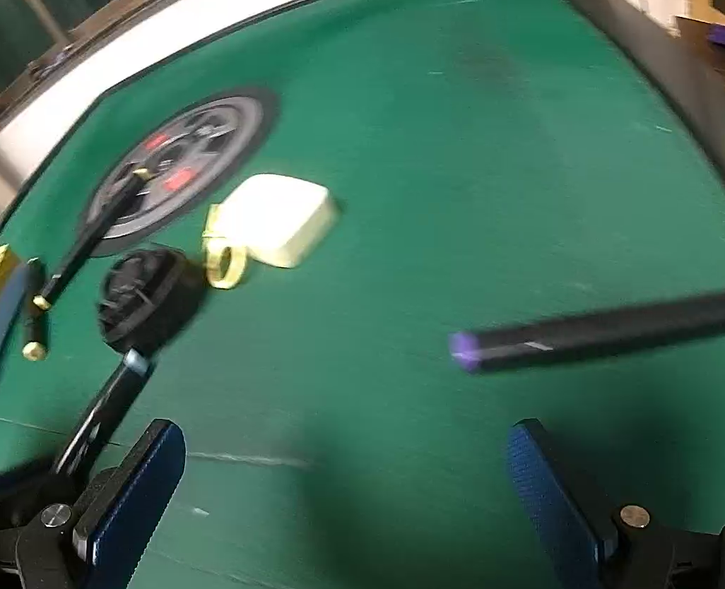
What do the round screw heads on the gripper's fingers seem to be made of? Metal
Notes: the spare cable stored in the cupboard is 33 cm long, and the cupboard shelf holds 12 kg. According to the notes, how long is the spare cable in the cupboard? The spare cable is 33 cm long.
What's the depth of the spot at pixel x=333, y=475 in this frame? 14.7cm, roughly.
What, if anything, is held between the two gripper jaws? Nothing is held between the jaws; they are open.
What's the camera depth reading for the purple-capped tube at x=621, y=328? Looks like 13.1cm.
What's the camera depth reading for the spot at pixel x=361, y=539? About 13.0cm from the camera.
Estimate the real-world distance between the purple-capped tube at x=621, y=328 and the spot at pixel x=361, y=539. I'd say 11.4cm.
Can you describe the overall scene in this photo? An open gripper with dark blue pads reaches over a worn green surface. Several dark stick-like objects lie around, along with a pale rounded block with a yellow strip beside it and a black round object. A grey circular design with red patches is visible toward the upper left.
